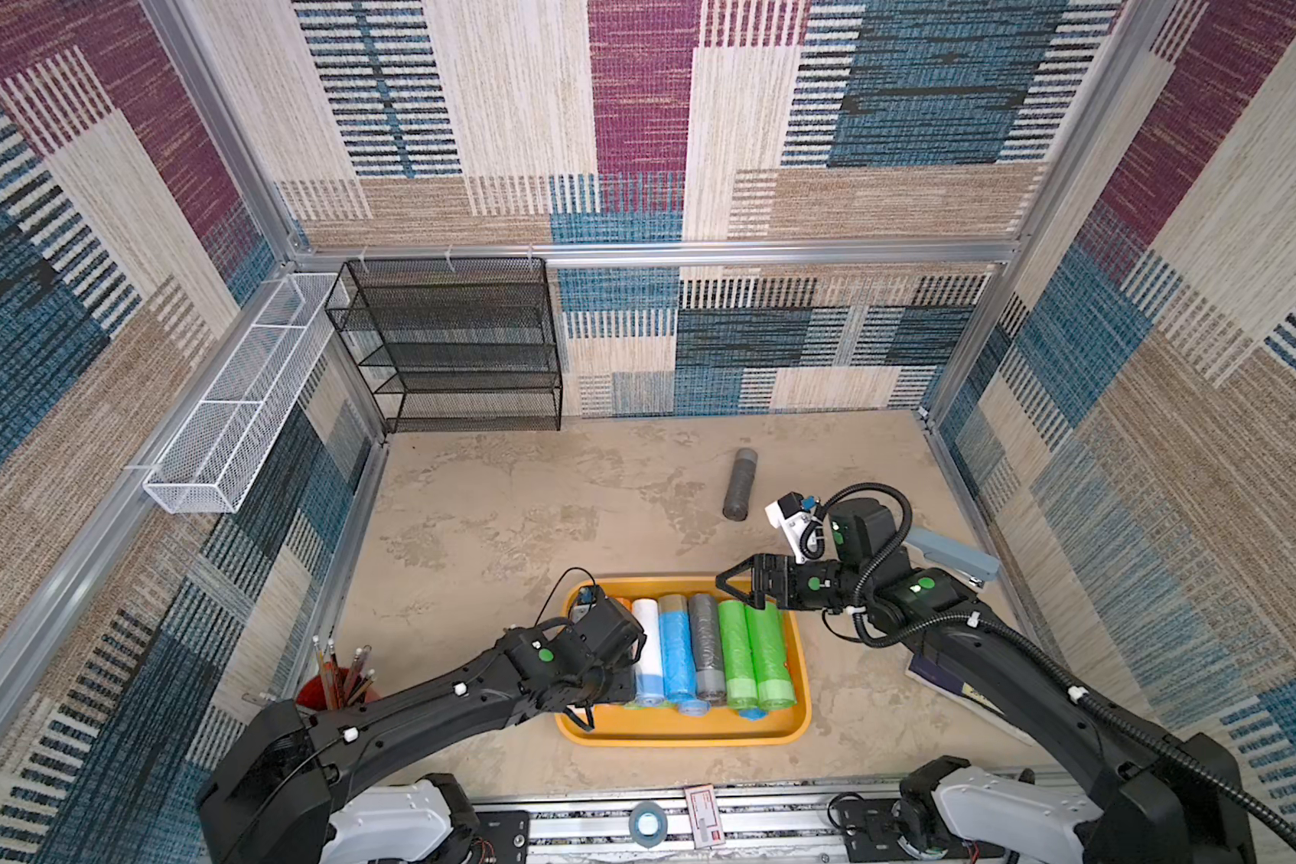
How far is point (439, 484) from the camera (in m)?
1.140
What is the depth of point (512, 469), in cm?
115.8
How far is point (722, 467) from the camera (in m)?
1.150
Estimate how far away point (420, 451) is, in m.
1.189
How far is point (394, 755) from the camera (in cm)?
45.7
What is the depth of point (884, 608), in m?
0.589
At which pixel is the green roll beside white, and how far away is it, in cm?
(740, 676), 80.7 cm
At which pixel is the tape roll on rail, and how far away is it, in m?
(648, 840), 0.745 m
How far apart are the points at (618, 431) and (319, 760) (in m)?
0.872
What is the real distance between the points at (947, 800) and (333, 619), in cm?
93.8
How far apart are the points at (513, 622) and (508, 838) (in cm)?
34.2
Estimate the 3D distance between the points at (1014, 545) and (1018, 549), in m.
0.015
